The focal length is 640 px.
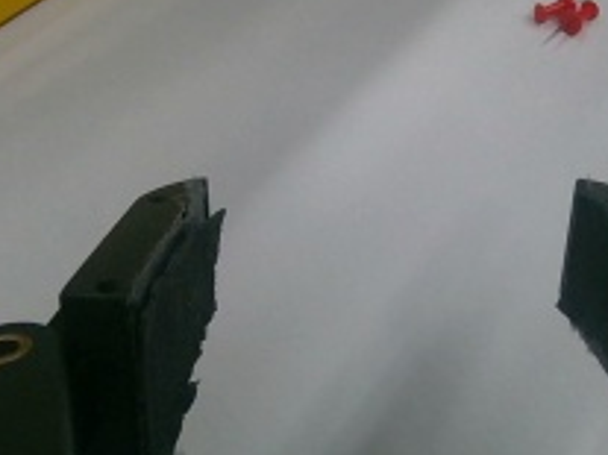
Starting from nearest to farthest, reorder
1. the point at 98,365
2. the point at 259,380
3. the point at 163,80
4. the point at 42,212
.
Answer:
the point at 98,365
the point at 259,380
the point at 42,212
the point at 163,80

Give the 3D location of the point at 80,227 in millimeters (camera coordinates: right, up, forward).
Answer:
(-64, 0, 187)

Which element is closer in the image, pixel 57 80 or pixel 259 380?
pixel 259 380

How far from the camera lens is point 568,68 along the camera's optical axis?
21.0 cm

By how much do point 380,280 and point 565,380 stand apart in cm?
5.3

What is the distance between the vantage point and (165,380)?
79 mm

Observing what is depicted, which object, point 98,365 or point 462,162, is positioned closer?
point 98,365

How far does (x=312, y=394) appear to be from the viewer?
160 mm

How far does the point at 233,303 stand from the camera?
0.173 metres

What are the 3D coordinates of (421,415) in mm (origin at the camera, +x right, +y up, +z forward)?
(29, -45, 156)

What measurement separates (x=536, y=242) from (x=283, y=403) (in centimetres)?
8.2

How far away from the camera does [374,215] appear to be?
0.606ft

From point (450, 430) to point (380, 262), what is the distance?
0.047 metres

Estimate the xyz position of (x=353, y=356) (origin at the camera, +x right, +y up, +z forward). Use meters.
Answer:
(0.013, -0.033, 0.164)

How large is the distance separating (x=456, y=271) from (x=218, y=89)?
98 mm

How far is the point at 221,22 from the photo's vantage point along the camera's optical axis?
0.228 metres

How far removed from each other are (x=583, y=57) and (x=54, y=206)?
17.9 centimetres

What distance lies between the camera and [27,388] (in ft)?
0.209

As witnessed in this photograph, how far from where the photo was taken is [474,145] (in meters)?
0.195

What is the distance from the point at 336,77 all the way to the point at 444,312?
0.292ft

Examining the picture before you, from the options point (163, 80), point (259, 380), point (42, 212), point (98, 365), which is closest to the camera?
point (98, 365)

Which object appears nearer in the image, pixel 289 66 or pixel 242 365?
pixel 242 365

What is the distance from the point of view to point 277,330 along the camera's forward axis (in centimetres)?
16.9
